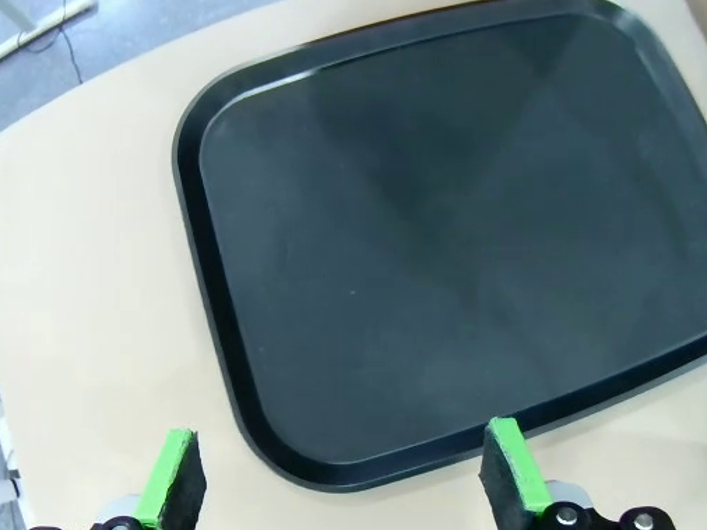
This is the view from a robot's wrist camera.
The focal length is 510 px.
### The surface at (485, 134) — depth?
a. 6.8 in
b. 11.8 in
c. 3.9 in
b

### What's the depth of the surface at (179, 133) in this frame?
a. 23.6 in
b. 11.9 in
b

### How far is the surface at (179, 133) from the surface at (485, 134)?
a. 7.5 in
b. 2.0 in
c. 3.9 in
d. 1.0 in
a

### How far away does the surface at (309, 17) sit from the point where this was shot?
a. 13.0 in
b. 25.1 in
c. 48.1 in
a

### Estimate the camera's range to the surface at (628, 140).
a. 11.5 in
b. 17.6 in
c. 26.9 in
a

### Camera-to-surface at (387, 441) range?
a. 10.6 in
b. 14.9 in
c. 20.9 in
a

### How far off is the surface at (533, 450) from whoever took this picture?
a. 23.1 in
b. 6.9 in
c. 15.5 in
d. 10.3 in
d

